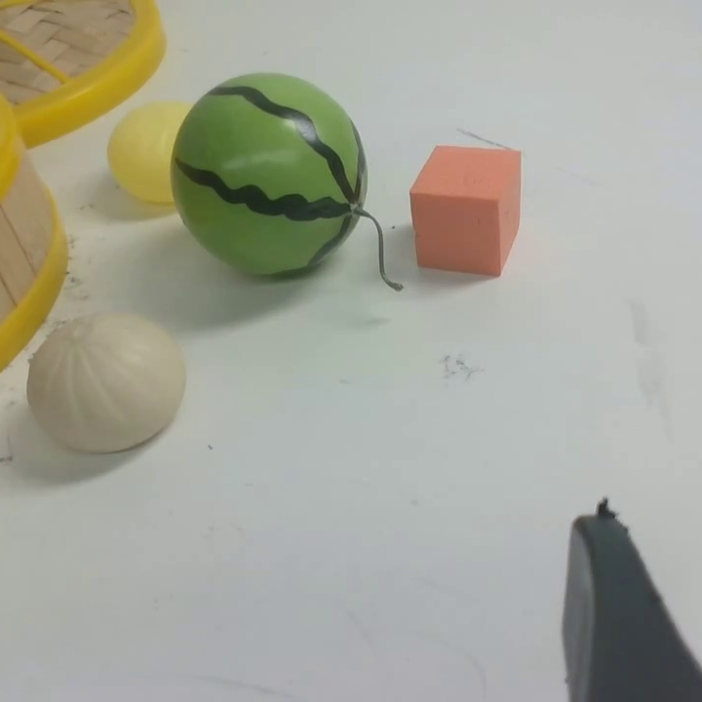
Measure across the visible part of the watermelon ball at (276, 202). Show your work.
Real span ~ 7.6 cm
Endpoints: (242, 76), (295, 272)
Apparent span = sqrt((295 - 242)**2 + (272 - 76)**2) = 203 px
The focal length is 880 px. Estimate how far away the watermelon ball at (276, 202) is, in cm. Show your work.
Depth = focal length * real span / apparent span = 880 * 7.6 / 203 = 32.9 cm
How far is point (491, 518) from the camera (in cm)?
27.1
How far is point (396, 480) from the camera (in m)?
0.287
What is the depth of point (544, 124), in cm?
41.9
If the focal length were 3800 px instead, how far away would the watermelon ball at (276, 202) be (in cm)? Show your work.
Depth = focal length * real span / apparent span = 3800 * 7.6 / 203 = 142.3 cm
